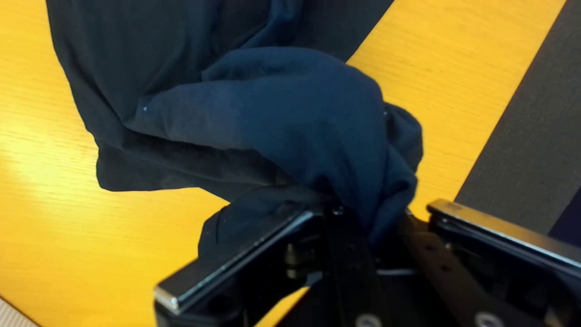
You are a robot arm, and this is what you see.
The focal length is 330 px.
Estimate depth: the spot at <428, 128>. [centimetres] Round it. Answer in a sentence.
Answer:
In camera coordinates, the spot at <428, 128> has a depth of 39 centimetres.
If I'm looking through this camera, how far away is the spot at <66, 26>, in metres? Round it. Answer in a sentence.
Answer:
Relative to the camera, the spot at <66, 26> sits at a depth of 0.27 metres.
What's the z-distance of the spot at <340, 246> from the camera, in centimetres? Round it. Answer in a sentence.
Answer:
Relative to the camera, the spot at <340, 246> sits at a depth of 10 centimetres.
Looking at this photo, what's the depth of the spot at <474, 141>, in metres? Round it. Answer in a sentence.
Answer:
The range from the camera to the spot at <474, 141> is 0.41 metres.
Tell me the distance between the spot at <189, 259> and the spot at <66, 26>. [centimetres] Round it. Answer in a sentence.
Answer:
The spot at <189, 259> and the spot at <66, 26> sit about 27 centimetres from each other.
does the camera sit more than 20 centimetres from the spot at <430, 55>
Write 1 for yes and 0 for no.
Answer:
1
